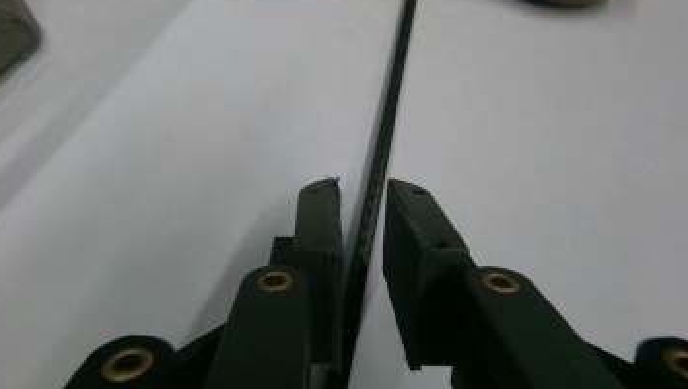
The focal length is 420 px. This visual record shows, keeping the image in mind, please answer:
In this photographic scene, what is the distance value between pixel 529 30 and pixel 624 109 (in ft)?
0.16

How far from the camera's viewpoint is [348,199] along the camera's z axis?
131 mm

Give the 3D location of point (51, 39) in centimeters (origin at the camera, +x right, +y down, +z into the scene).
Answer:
(-10.2, -5.4, 14.1)

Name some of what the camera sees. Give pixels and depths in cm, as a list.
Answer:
- thin black chopstick (389, 102): 15.0 cm

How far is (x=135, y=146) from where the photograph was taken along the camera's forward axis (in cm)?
12.7

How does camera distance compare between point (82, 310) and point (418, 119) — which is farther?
point (418, 119)

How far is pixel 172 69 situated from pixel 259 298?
11.0 centimetres

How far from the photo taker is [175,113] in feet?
0.44

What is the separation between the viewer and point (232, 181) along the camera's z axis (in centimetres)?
12.7

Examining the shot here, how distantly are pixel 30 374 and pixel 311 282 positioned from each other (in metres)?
0.08

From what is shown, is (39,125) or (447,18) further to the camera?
(447,18)

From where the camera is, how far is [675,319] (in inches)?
5.07

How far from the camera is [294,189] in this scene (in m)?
0.13

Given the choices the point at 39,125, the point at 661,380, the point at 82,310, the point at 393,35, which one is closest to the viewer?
the point at 661,380

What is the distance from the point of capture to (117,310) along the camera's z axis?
10.5cm

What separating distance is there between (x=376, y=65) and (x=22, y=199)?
0.403 feet

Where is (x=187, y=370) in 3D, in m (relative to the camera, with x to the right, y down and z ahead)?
(-0.022, 0.025, 0.059)

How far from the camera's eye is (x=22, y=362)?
9.6 centimetres
